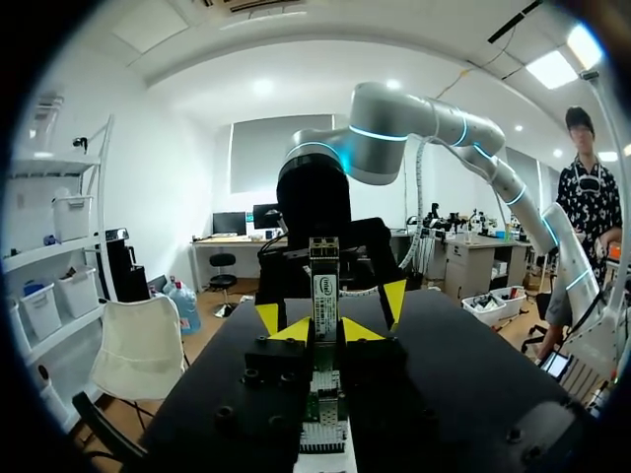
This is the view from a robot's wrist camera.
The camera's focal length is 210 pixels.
Along the viewing direction, how far away is the surface at x=376, y=322?

49.7 centimeters

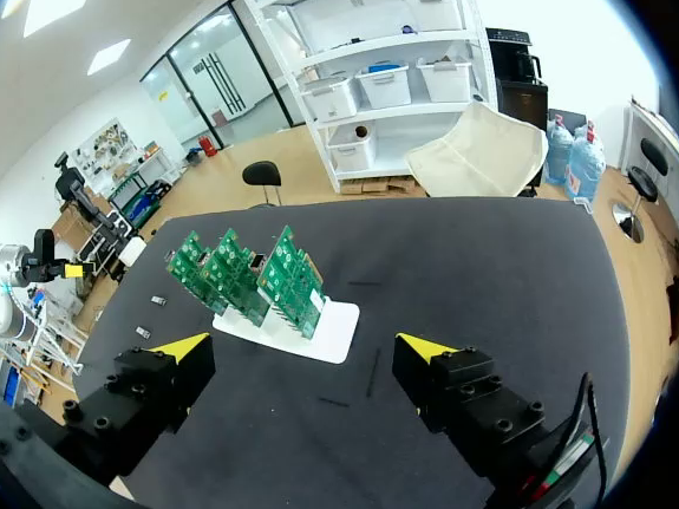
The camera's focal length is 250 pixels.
Along the viewing direction, how far away is the surface at x=465, y=119?

95.4 centimeters

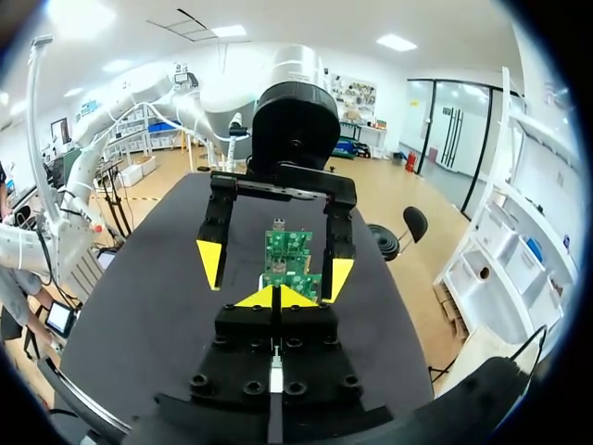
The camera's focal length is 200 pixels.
Along the viewing direction, how far away is the surface at x=257, y=205?

60.2 centimeters

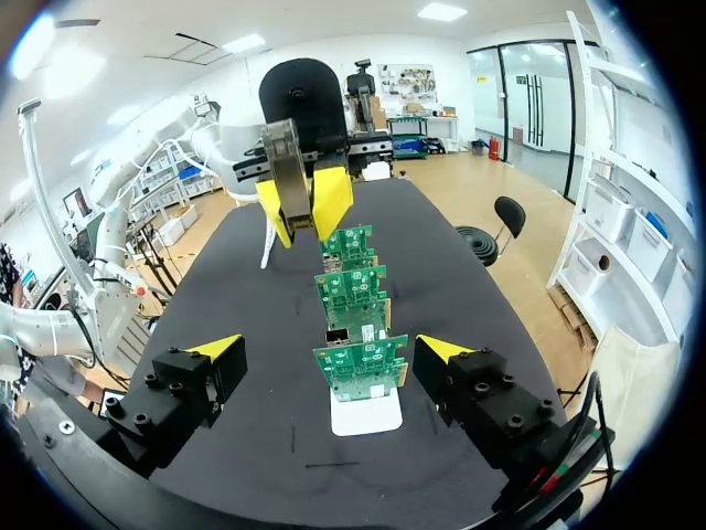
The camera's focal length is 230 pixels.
Along the viewing direction, how far away is the surface at x=288, y=282?

43.9 centimeters

